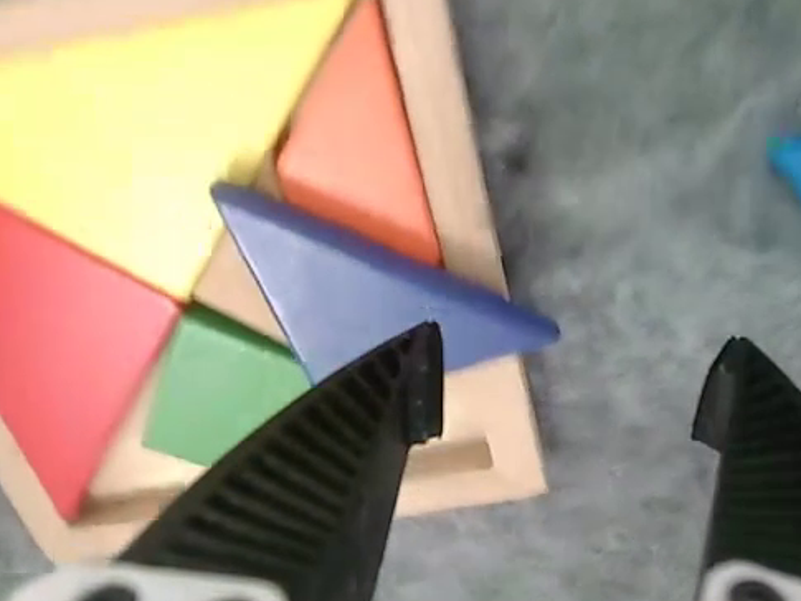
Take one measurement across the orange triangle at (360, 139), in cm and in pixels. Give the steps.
Real span ≈ 2.5 cm
Edge pixels: (275, 160), (408, 128)
Span in the image = √((408 − 275)² + (160 − 128)²) = 137 px
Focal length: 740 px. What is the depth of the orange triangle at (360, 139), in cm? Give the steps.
Distance from the camera = focal length × real span ÷ span in the image = 740 × 2.5 ÷ 137 = 13.5 cm
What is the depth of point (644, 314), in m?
0.157
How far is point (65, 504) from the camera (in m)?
0.170
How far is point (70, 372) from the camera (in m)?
0.155
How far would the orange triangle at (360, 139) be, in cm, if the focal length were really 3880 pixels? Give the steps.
Distance from the camera = focal length × real span ÷ span in the image = 3880 × 2.5 ÷ 137 = 70.8 cm
